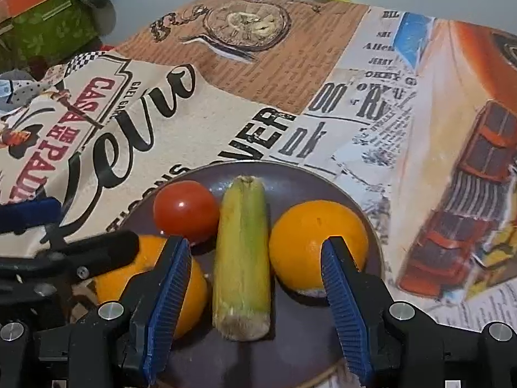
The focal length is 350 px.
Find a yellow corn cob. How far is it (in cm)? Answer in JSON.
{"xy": [242, 286], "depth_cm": 19.0}
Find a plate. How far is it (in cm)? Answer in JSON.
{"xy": [208, 367], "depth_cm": 18.1}
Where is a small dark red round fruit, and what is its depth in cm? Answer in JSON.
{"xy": [184, 206], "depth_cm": 23.1}
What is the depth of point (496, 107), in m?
0.31
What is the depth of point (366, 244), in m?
0.20
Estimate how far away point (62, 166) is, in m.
0.30
